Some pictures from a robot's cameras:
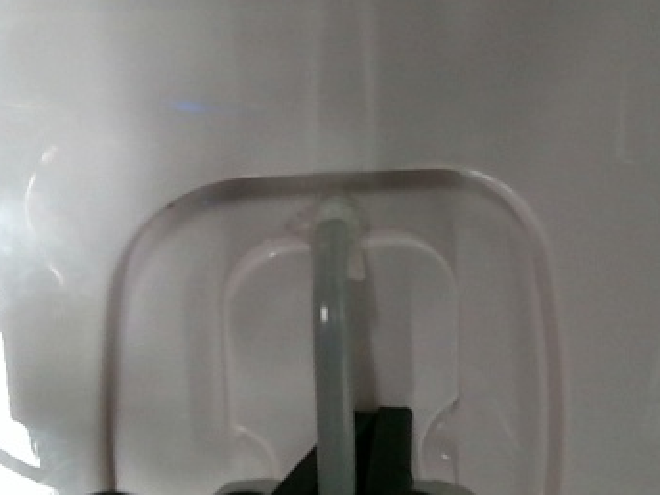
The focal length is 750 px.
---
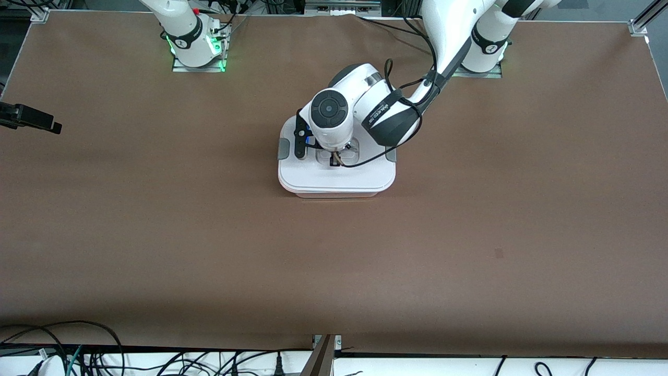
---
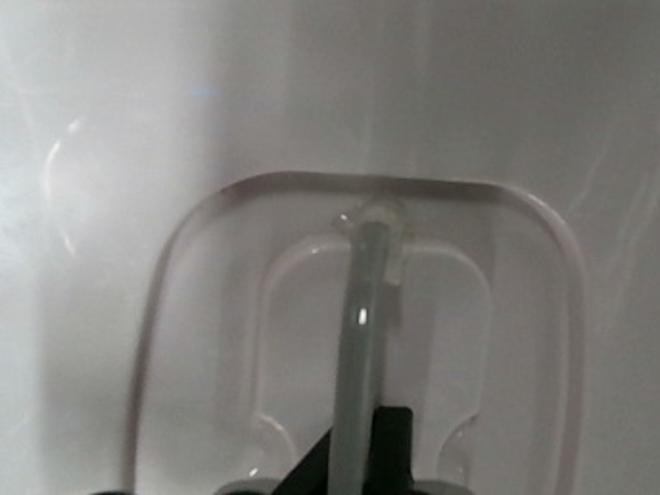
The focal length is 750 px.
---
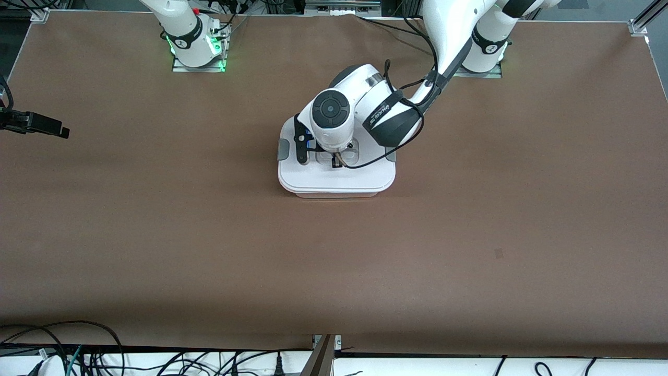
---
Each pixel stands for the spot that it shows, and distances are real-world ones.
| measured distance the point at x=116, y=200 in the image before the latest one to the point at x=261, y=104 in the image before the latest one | 0.042 m |
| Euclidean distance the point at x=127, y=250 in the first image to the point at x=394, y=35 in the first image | 0.086 m |
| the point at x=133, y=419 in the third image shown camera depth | 0.199 m |
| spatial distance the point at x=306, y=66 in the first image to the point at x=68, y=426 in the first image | 0.106 m |
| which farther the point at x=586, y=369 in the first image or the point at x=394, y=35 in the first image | the point at x=586, y=369 in the first image |
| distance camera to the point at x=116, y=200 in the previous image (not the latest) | 0.187 m |
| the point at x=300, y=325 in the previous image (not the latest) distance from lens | 0.201 m |
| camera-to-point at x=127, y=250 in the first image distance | 0.190 m |
